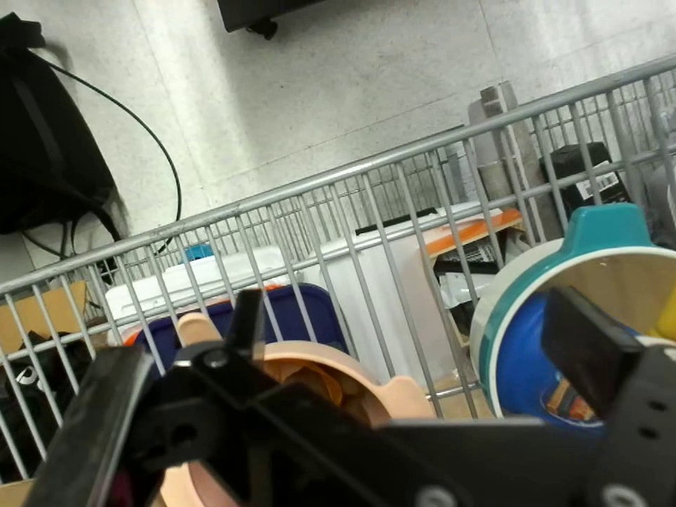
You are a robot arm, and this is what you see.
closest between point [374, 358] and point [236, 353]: Point [236, 353].
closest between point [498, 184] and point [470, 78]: Point [498, 184].
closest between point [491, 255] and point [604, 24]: Point [491, 255].
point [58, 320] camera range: 74.6 cm.
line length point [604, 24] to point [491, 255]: 57.1 cm.
